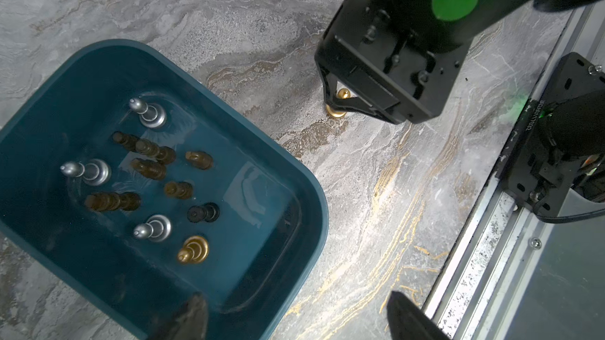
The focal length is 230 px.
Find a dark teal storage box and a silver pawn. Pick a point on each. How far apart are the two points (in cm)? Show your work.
Dark teal storage box: at (266, 236), depth: about 23.8 cm
Silver pawn: at (149, 110), depth: about 22.5 cm
Gap across the image: about 16.0 cm
Depth gap = 23.8 - 22.5 = 1.3 cm
Total distance = sqrt(gap across the image^2 + depth gap^2) = sqrt(16.0^2 + 1.3^2) = 16.1 cm
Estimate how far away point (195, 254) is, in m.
0.220
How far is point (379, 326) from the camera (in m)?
0.241
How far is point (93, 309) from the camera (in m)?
0.218
